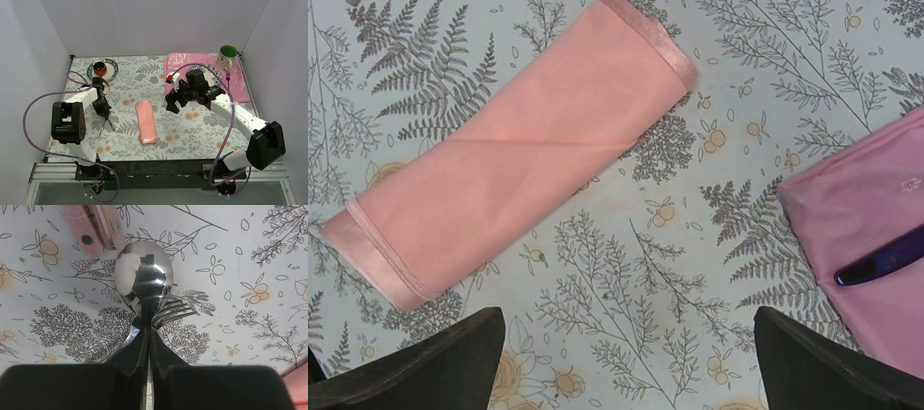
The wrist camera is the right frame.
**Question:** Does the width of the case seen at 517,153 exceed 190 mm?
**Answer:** No

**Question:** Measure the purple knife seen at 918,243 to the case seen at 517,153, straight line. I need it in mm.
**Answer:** About 263 mm

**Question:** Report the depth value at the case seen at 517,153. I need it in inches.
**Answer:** About 11.5 in

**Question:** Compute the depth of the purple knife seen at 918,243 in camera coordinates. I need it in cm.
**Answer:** About 28.3 cm

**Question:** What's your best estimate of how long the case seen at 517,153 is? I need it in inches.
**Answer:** About 9.6 in

